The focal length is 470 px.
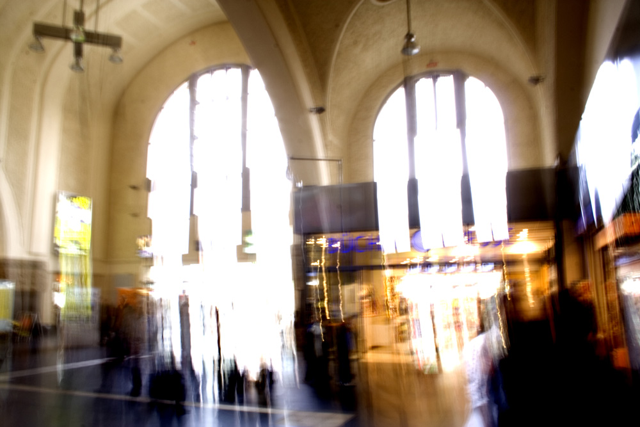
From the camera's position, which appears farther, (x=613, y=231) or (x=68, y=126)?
(x=68, y=126)

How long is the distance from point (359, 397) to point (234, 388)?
164 centimetres

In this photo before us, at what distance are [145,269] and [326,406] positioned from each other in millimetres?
9232

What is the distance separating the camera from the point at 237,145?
10430 mm

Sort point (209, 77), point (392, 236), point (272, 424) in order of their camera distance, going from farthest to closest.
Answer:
point (209, 77)
point (392, 236)
point (272, 424)

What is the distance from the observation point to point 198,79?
10.6m

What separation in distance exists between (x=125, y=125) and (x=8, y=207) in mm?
3536

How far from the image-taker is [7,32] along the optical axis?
9766mm

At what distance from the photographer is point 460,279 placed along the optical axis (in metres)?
8.98

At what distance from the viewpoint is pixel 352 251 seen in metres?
8.24

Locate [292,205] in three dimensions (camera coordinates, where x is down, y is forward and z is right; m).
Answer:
(-0.15, 8.84, -0.53)

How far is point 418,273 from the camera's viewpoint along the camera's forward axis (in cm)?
892

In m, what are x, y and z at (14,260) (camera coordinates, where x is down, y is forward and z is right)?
(1.11, 11.08, -7.27)

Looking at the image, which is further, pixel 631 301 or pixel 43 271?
pixel 43 271

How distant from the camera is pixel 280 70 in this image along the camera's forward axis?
8.28 meters

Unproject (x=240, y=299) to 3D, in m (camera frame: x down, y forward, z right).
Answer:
(2.02, 10.90, -1.85)

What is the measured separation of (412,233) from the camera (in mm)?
8219

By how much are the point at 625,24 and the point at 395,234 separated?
15.7ft

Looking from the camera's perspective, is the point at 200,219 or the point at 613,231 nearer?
the point at 613,231

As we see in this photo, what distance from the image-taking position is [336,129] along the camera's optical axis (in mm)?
9109

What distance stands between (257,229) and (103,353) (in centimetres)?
439

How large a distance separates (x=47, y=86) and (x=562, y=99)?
1066cm

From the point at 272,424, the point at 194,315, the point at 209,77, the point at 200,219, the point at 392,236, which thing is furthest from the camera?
the point at 200,219
